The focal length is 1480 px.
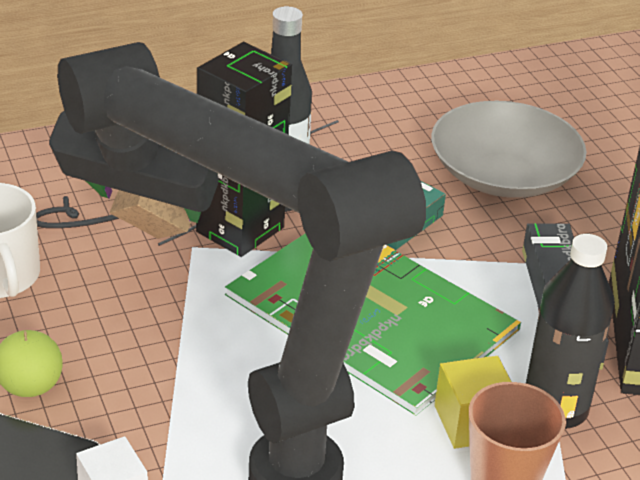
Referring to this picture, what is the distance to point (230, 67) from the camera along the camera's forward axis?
1.469m

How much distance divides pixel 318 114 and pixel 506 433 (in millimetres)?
589

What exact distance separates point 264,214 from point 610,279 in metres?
0.370

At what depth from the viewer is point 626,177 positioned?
5.644 ft

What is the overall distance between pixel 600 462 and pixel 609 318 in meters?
0.139

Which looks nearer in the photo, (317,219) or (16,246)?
(317,219)

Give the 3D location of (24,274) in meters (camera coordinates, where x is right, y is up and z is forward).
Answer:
(-0.298, -0.035, 1.496)

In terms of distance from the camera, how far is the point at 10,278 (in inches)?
56.71

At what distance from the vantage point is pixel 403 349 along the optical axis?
144.9 cm

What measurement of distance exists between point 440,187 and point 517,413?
42.8 cm

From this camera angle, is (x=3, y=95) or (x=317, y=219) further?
(x=3, y=95)

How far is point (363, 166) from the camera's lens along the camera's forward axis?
1034 millimetres

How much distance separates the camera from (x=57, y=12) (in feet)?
11.938

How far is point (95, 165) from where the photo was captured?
1359 mm

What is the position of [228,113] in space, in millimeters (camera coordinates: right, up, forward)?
(-70, 97, 1134)

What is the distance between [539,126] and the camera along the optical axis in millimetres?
1747

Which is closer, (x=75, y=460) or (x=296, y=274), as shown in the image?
(x=75, y=460)

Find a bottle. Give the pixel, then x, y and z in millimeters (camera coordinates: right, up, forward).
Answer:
(573, 330), at (225, -80, 1315)
